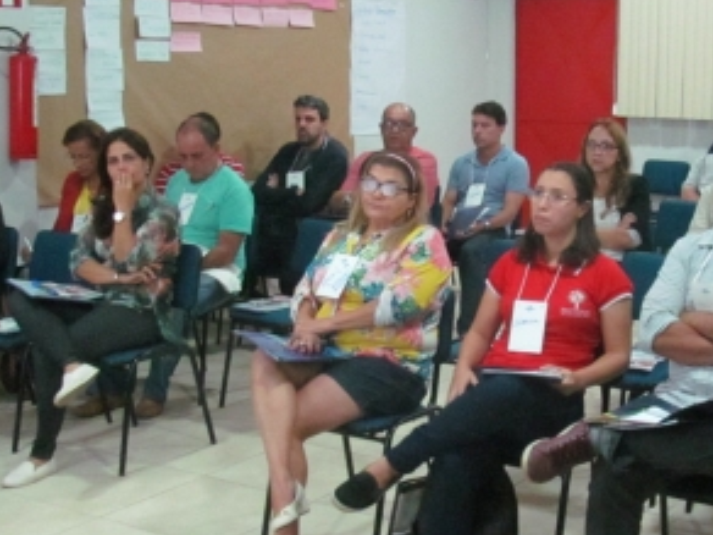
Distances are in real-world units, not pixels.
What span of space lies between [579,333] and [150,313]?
1.83 metres

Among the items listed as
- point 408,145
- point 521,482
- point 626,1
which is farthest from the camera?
point 626,1

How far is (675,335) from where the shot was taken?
2.81m

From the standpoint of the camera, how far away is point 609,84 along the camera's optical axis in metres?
8.23

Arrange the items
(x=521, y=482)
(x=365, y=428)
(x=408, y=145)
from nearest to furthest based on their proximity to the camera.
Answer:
(x=365, y=428) → (x=521, y=482) → (x=408, y=145)

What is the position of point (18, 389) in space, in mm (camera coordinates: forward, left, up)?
(4726, 1337, -484)

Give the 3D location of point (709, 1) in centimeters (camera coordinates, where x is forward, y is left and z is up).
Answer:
(752, -240, 181)

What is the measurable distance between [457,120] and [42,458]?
4.95m

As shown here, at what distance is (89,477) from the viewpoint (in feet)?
13.6

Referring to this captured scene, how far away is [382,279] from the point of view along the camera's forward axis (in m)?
3.36

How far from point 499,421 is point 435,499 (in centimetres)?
26

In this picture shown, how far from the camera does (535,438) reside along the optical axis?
2.90 metres

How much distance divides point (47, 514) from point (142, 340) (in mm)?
691

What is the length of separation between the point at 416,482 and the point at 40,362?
1.71 meters

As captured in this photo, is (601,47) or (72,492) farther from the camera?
(601,47)

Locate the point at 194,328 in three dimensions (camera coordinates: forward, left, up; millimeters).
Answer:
(4882, 672, -254)

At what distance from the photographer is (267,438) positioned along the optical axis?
3259mm

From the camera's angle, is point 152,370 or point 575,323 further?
point 152,370

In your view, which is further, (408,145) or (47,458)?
(408,145)

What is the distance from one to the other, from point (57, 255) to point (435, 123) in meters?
3.99

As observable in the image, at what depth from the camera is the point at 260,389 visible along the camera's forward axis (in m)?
3.31

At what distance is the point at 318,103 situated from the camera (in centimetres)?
600

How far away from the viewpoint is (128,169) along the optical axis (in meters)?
4.38
